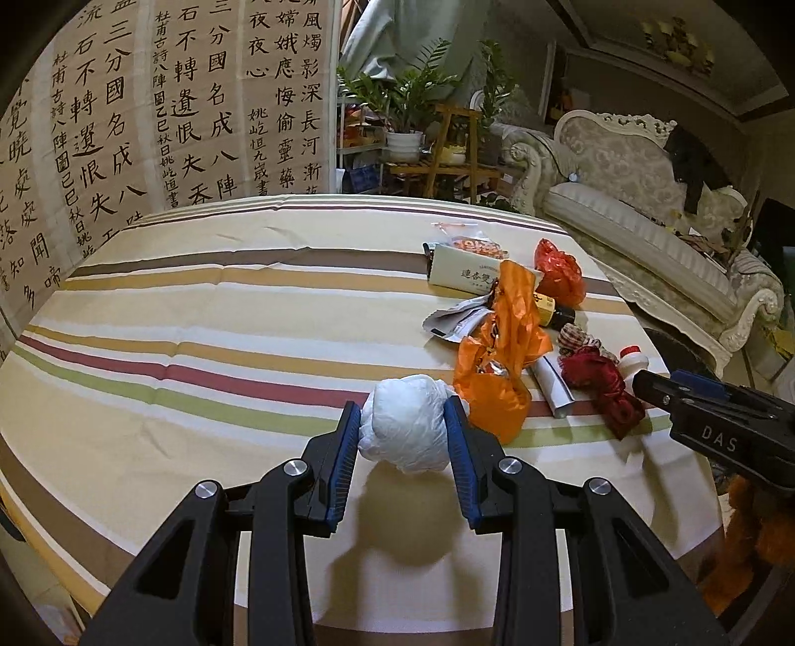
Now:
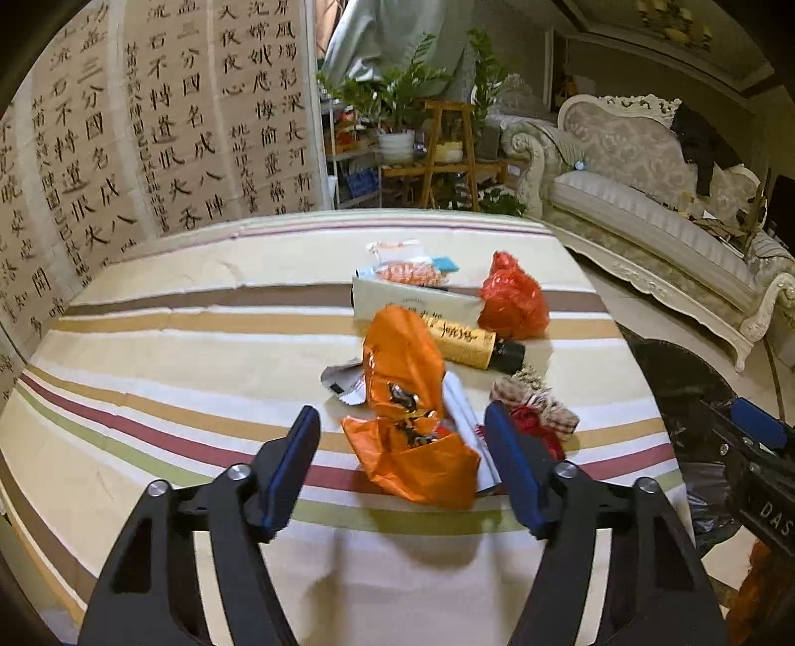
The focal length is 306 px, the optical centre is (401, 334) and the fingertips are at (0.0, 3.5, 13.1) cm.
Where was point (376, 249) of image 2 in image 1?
[442, 227]
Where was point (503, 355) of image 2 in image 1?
[560, 316]
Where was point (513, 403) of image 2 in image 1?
[575, 347]
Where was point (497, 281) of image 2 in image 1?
[552, 259]
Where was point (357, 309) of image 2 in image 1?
[431, 275]
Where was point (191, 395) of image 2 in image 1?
[268, 341]
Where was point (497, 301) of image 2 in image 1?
[554, 273]
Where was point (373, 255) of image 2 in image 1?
[441, 231]
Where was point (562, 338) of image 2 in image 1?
[591, 311]
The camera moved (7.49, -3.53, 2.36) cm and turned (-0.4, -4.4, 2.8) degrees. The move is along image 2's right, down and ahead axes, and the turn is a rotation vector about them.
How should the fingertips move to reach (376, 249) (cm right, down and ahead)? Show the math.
Same point in image 1: (442, 227)
Lens distortion: small
Without the rotation = (442, 227) rotated by (0.4, 4.4, -2.8) degrees = (461, 221)
Disparity in x = 461 - 376 = 85 px
Pixels from centre = 461 - 401 = 60 px
Depth = (focal length × move right - pixels from centre × move ahead) / disparity = (306 × 7.49 - 60 × 2.36) / 85 = (2291.94 - 141.6) / 85 = 2150.34 / 85 = 25.3 cm
Right of the camera ≈ -2.1 cm
Down from the camera ≈ -7.2 cm
Offset = (right, down, depth) - fingertips = (-2.1, -7.2, 25.3) - (0.0, 3.5, 13.1) = (-2.1, -10.7, 12.2) cm
Is that point where the fingertips would close? no
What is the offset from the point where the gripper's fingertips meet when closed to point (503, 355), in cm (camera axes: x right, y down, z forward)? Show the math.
Same point in image 1: (560, 316)
Lens distortion: too large to triangulate
Depth by eye ≈ 17.9 cm
Right of the camera ≈ 6.2 cm
Down from the camera ≈ 1.3 cm
Offset = (right, down, depth) - fingertips = (6.2, 1.3, 17.9) - (0.0, 3.5, 13.1) = (6.2, -2.2, 4.8) cm
Is that point where the fingertips would close? no
